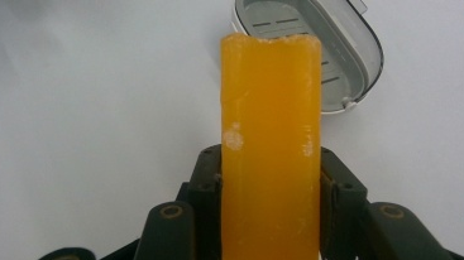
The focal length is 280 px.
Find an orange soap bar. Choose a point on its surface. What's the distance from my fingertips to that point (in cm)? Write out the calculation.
Where the fingertips would meet: pixel (262, 167), depth: about 11.2 cm
Orange soap bar: pixel (269, 67), depth: about 8.0 cm
Ahead = object depth - fingertip depth = 8.0 - 11.2 = -3.2 cm
Right of the fingertips: about 0.0 cm
Down from the fingertips: about -3.1 cm
Straight-line distance = sqrt(ahead^2 + right^2 + down^2) = sqrt((-3.2)^2 + 0.0^2 + (-3.1)^2) = 4.5 cm
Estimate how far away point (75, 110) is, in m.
0.237
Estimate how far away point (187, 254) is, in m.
0.057
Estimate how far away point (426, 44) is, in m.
0.270
